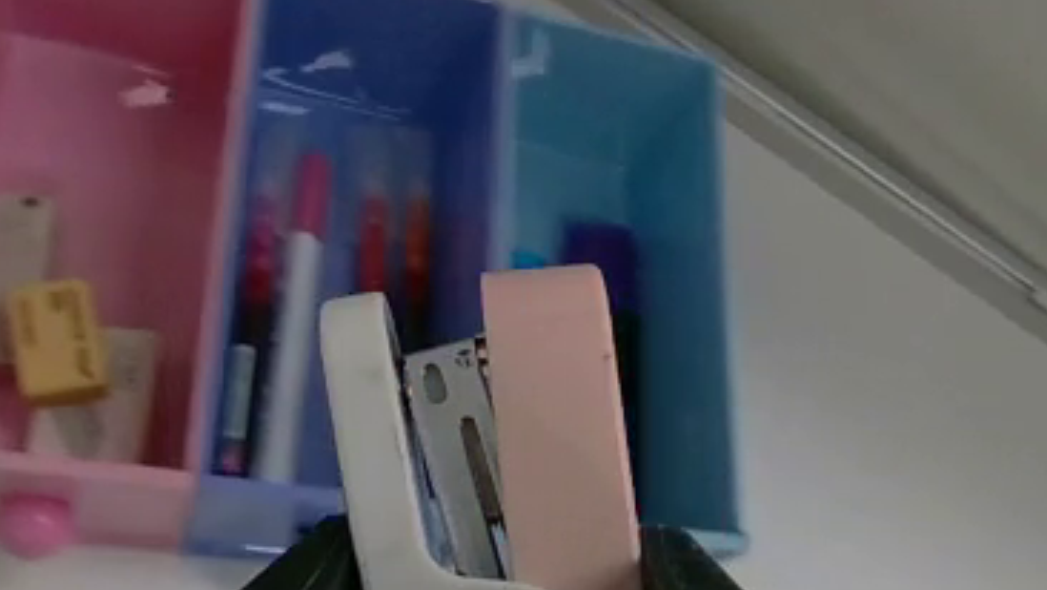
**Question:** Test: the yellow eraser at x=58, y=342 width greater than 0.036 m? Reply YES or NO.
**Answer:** NO

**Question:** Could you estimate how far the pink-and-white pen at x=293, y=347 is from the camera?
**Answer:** 0.346 m

